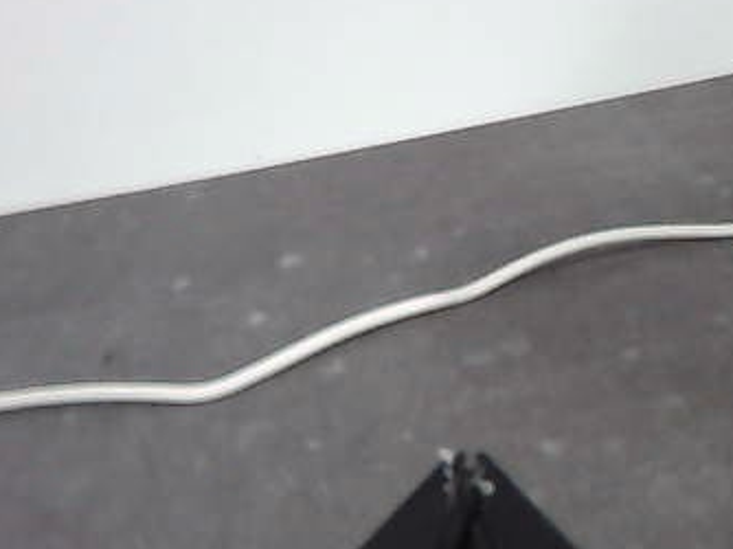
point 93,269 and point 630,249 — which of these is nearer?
point 630,249

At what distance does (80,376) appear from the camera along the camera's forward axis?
50.9 centimetres

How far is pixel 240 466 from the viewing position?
0.41 meters

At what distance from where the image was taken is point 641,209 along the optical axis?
56.3 centimetres

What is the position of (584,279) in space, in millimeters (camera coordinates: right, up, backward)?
(111, -3, -498)

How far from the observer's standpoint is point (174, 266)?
614mm

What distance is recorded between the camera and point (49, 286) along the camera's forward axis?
0.62 metres

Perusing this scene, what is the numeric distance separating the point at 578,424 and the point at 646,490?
0.160 ft

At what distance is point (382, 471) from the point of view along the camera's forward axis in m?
0.39

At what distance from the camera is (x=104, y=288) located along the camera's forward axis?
1.988 feet

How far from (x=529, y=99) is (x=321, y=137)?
0.534ft

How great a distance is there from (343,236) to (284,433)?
0.20m

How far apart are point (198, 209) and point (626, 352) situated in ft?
1.20

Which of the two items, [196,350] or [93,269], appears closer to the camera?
[196,350]

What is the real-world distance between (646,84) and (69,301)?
1.500ft

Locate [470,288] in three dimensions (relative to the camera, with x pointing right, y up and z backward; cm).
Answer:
(5.3, -0.7, -50.4)

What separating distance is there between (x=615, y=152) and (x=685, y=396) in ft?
0.97

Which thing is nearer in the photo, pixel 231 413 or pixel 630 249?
pixel 231 413

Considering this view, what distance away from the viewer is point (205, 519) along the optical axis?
385 millimetres

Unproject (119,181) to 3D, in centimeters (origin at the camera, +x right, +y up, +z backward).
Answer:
(-18.0, 6.9, -75.8)

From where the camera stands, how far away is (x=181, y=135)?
0.75 meters

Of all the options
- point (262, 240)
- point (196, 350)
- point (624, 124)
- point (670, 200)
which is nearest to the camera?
point (196, 350)

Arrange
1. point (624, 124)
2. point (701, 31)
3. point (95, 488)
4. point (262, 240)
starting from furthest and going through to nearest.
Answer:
point (701, 31), point (624, 124), point (262, 240), point (95, 488)
